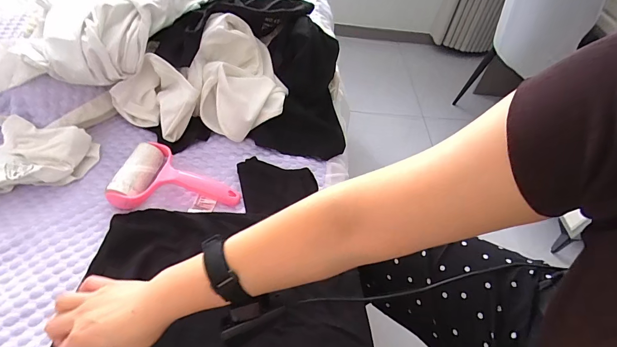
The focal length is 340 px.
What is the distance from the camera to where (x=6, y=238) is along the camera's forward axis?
50.9 centimetres

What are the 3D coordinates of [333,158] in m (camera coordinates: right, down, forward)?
(0.050, -0.029, 0.661)

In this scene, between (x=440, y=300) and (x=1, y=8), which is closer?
(x=440, y=300)

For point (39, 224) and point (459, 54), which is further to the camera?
point (459, 54)

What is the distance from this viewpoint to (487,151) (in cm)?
23.1

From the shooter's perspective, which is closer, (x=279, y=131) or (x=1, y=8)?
(x=279, y=131)

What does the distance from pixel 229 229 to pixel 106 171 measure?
10.40 inches

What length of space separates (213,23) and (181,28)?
59 mm

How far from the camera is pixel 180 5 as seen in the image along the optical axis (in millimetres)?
679

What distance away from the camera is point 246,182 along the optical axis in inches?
23.23

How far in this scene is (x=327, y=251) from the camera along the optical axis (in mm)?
318

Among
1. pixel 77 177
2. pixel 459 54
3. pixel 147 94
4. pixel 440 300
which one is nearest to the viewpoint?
pixel 440 300

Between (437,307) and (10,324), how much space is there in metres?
0.552

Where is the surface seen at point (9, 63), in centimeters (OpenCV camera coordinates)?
(-48.2, -17.7, 57.1)

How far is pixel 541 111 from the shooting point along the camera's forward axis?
20.7 centimetres

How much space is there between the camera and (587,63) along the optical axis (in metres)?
0.195

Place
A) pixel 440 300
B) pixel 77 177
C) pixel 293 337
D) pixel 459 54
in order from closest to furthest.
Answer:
pixel 293 337, pixel 440 300, pixel 77 177, pixel 459 54

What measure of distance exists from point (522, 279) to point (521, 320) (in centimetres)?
5.3

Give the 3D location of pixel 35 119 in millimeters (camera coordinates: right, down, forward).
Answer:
(-465, -92, 599)

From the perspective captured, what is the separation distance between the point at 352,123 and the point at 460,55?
0.960m

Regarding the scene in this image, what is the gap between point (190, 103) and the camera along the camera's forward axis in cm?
62.8

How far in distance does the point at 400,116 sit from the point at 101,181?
131.5cm

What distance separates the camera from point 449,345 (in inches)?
18.33
